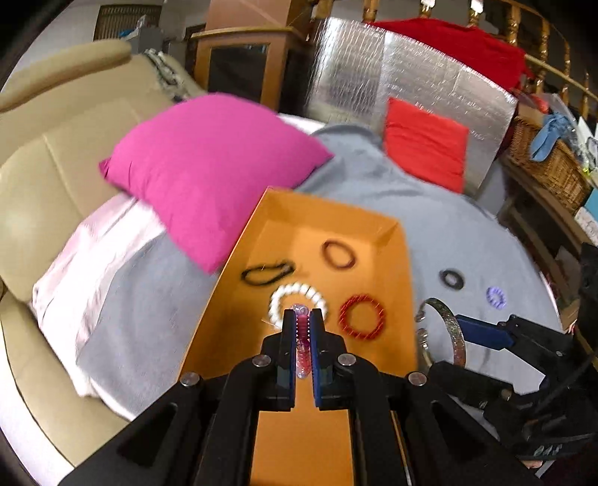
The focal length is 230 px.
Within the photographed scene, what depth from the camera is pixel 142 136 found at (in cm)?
29.2

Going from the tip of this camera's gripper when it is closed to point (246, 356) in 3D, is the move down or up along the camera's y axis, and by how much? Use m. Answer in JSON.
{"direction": "down", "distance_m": 0.066}

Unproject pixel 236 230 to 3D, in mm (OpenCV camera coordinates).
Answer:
(-78, -33, 280)

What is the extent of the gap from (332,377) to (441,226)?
51.9 centimetres

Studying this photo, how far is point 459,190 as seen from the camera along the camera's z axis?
2.509ft

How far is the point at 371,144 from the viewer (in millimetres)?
652

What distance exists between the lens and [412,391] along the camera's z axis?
0.058m

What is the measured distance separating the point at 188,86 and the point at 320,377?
0.953 metres

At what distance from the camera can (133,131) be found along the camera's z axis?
0.990ft

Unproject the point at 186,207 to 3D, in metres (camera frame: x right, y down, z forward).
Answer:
(-0.144, -0.063, 0.264)

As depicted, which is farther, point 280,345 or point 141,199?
point 141,199

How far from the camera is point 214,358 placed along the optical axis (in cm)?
20.7

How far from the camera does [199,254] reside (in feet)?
0.842

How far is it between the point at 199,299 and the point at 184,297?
21mm

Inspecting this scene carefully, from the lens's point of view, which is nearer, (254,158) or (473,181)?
(254,158)

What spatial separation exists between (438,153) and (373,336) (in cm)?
87.5

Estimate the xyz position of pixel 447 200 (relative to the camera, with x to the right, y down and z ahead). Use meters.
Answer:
(0.483, -0.183, 0.613)

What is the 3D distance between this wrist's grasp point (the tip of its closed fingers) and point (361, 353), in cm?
14.2

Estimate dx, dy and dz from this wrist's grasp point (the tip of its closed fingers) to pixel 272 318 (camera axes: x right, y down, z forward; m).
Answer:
(-0.028, 0.032, 0.109)

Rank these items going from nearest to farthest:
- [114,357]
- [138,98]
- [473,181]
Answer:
[114,357]
[138,98]
[473,181]

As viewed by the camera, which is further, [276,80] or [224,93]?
[224,93]

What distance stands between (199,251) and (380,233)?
253 millimetres

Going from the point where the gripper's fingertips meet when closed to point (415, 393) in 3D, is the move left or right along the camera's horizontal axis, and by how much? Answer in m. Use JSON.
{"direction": "right", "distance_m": 0.038}

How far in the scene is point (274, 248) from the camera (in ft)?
1.035

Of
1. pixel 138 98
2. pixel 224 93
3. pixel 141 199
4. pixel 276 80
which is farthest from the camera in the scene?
pixel 224 93

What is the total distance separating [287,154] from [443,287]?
0.352m

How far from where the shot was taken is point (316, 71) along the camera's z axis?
0.787m
